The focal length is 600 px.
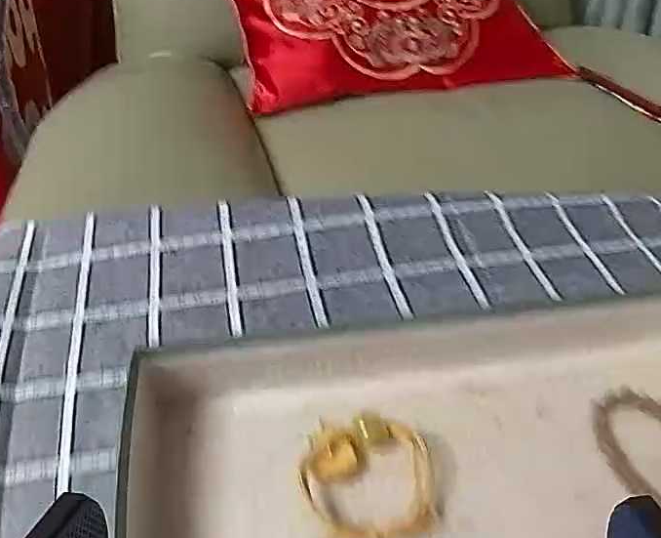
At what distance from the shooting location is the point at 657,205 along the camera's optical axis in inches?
13.93

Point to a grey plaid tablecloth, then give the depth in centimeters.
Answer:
(252, 254), 31.3 centimeters

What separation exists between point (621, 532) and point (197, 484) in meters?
0.156

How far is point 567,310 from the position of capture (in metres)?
0.240

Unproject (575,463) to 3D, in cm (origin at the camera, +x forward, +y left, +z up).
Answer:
(21.2, -9.6, -7.4)

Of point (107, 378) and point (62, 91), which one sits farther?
point (62, 91)

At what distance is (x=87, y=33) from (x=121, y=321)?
100.3 centimetres

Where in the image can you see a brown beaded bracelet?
(649,461)

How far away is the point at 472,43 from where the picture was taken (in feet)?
2.277

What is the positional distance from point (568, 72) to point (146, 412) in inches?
27.72

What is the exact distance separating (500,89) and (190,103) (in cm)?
35.7

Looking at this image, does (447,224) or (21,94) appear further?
(21,94)

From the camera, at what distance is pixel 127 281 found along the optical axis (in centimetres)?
29.7

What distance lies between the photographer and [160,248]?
1.033 feet

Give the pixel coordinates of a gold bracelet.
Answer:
(371, 485)

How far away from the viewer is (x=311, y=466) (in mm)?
205

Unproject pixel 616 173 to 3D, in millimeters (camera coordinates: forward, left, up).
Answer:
(542, -280, 99)

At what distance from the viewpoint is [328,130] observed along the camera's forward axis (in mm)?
626

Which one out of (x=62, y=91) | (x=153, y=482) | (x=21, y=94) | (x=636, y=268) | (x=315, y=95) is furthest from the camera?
(x=62, y=91)

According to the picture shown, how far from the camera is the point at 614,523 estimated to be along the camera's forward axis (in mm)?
98
